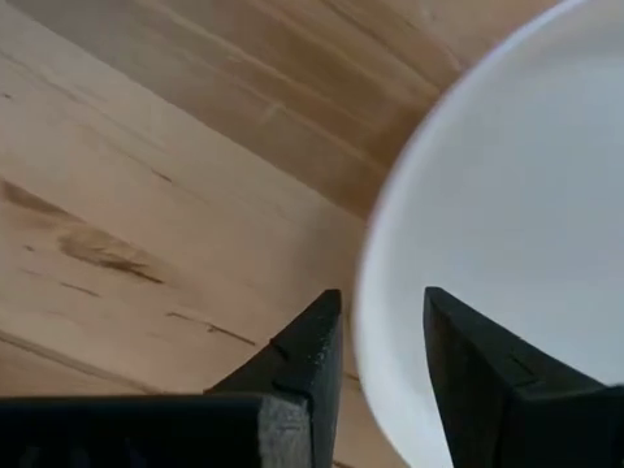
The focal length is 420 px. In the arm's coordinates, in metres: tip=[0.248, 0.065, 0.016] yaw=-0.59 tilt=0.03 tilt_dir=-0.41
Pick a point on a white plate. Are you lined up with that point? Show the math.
White plate: at (564, 209)
Spot straight below the gripper: (379, 277)
Gap right in the picture ≈ 0.060 m
Gap up in the picture ≈ 0.016 m
Picture right, in the arm's axes = (cos(yaw), sin(yaw)) = (cos(-0.59), sin(-0.59)) = (0.831, -0.556)
Picture up, in the arm's axes = (-sin(yaw), cos(yaw)) = (0.556, 0.831)
Move = gap right × picture right + gap up × picture up = 0.060 × (0.831, -0.556) + 0.016 × (0.556, 0.831) = (0.059, -0.020) m
Goal = tip + move = (0.248, 0.065) + (0.059, -0.020) = (0.307, 0.045) m
Length of the move = √(0.059² + (-0.020)²) = 0.062 m
Lined up (within 0.02 m)? 0.062 ≥ 0.02, so no
